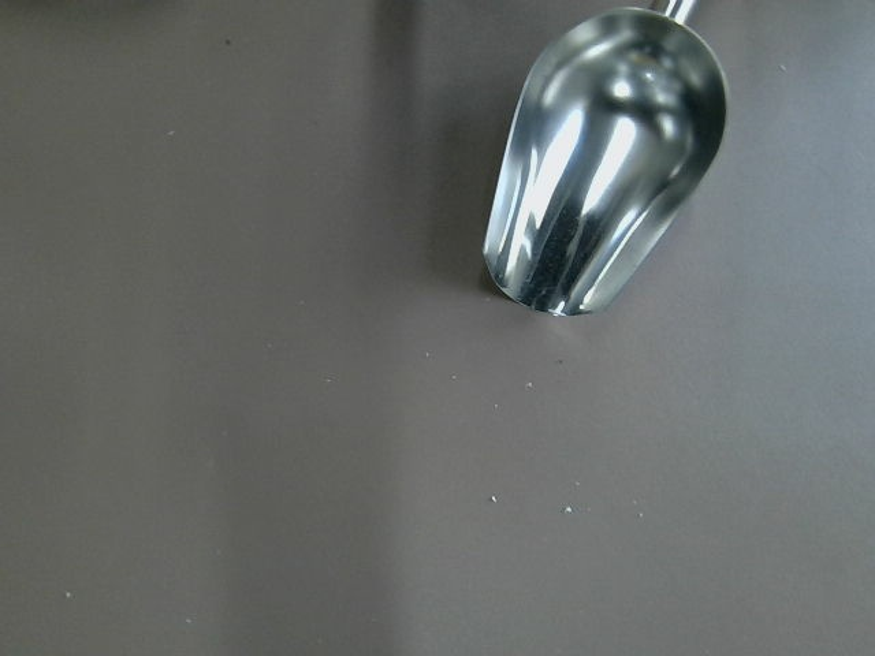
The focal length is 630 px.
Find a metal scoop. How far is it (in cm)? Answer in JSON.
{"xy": [602, 164], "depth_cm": 31.3}
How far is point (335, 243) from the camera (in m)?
0.339
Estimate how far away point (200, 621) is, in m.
0.333
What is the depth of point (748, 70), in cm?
33.9
